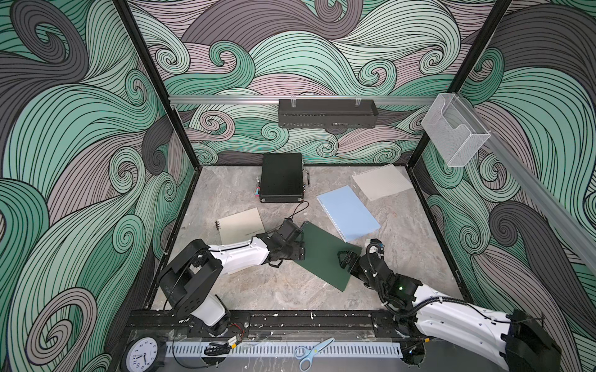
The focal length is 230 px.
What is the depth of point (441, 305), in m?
0.53
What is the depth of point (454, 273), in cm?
90.7
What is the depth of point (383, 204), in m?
1.07
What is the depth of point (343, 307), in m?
0.79
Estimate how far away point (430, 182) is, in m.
1.12
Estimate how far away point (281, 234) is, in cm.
70.2
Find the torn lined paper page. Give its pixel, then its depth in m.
(379, 182), 1.165 m
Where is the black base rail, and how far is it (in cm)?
(381, 320), 75.2 cm
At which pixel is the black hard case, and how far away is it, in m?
(282, 174), 1.141 m
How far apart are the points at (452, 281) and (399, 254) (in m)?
0.20
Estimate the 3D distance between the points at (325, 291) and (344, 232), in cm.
25.4
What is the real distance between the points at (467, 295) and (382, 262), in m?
0.51
